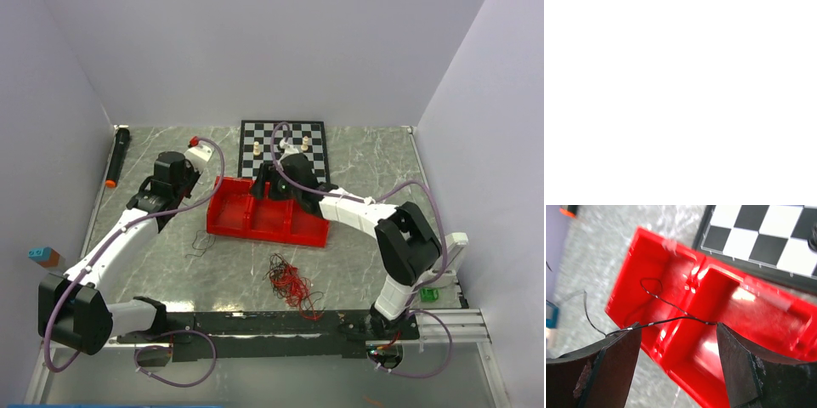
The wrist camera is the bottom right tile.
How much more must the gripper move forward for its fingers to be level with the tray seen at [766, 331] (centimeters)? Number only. 3.1
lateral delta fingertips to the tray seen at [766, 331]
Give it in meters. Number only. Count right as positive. 0.112
